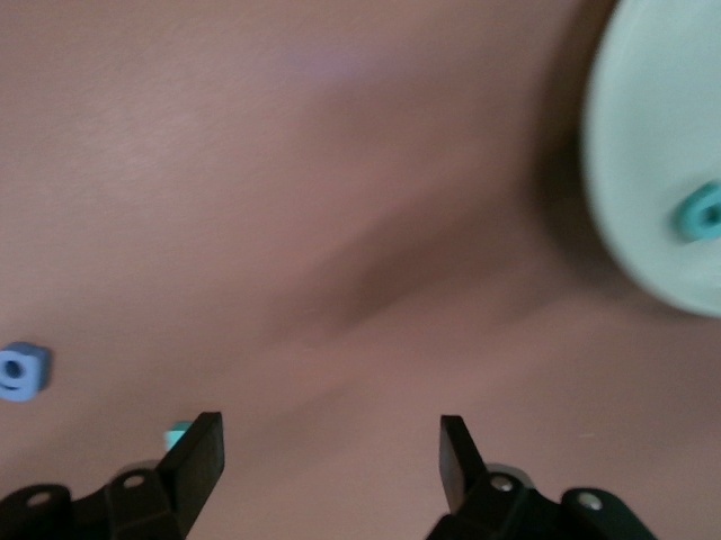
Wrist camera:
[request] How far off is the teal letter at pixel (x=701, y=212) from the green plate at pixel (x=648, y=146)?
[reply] 4.4 cm
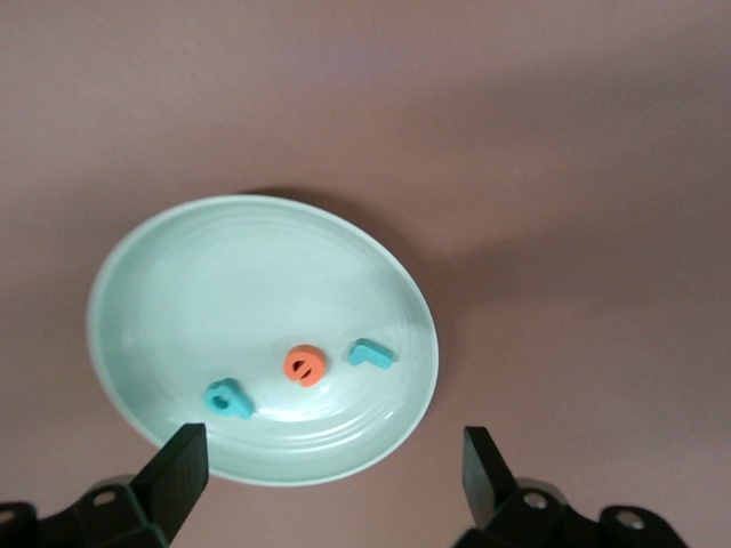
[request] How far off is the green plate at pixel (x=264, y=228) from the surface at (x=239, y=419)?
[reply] 13.9 cm
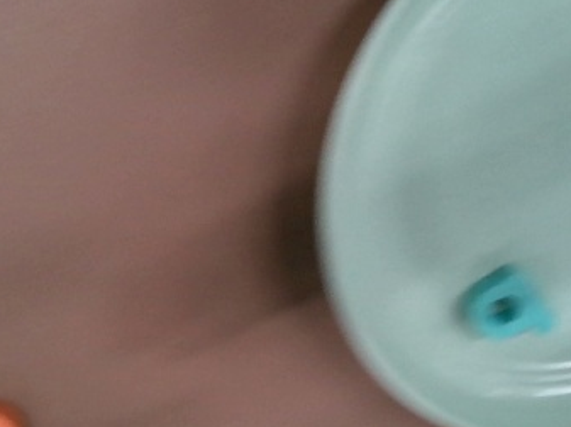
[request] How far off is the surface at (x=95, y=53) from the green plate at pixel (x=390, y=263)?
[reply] 11.7 cm
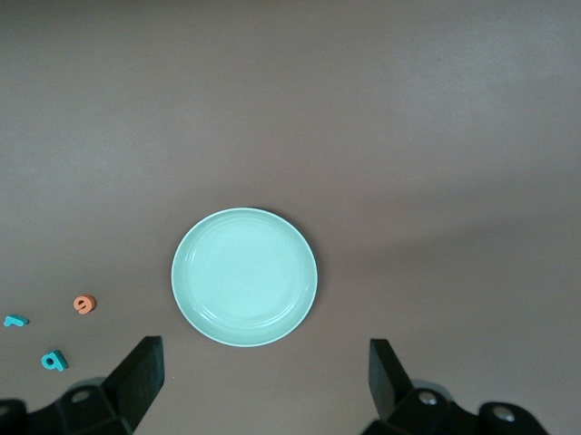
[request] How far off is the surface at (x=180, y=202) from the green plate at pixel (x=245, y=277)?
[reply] 13.8 cm
